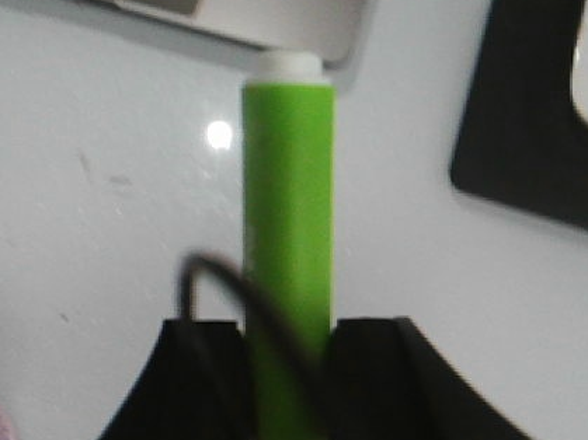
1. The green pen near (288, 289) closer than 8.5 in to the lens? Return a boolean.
True
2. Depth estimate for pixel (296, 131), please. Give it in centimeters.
About 10.4 cm.
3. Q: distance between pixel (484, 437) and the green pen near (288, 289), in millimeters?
About 38 mm.
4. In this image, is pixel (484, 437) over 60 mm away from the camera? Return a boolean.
True
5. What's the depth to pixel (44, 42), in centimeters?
About 36.4 cm.
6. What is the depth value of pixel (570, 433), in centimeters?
About 29.9 cm.
